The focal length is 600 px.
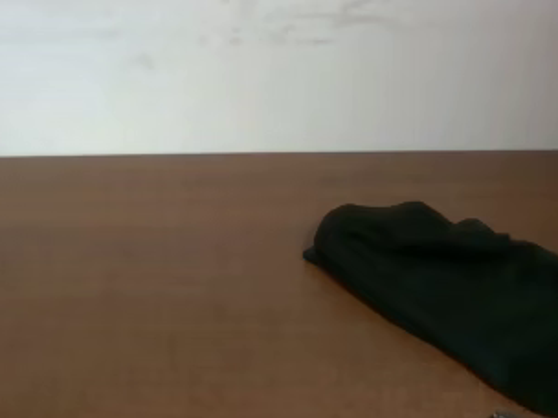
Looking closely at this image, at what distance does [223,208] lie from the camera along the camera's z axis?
1.714 ft

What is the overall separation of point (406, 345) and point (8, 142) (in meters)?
0.454

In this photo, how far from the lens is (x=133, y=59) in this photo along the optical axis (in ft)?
1.885

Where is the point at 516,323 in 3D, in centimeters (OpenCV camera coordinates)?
(14.3, 7.0, 38.5)

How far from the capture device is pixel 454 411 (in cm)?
33.0

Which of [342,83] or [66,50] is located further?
[342,83]

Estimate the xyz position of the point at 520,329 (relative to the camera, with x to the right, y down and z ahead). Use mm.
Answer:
(144, 73, 381)

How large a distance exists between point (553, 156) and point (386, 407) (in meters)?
0.410

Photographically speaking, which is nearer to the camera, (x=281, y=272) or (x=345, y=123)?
(x=281, y=272)

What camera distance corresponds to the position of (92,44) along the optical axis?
0.564m

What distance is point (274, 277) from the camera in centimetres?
43.2

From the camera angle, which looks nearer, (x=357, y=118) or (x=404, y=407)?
(x=404, y=407)

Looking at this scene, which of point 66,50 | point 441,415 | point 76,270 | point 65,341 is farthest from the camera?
point 66,50

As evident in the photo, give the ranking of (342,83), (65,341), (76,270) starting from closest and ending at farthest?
1. (65,341)
2. (76,270)
3. (342,83)

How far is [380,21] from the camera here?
1.912 ft

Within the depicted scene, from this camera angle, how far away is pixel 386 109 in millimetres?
625

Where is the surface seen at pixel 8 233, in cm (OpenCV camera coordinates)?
(-22.6, 2.1, 47.1)

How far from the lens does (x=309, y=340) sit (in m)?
0.375

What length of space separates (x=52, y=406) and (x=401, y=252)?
258 millimetres

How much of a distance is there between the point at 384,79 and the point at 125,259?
321mm

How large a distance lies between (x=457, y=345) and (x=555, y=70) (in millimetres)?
370

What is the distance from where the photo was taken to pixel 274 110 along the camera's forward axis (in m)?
0.615

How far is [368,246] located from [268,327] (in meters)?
0.106
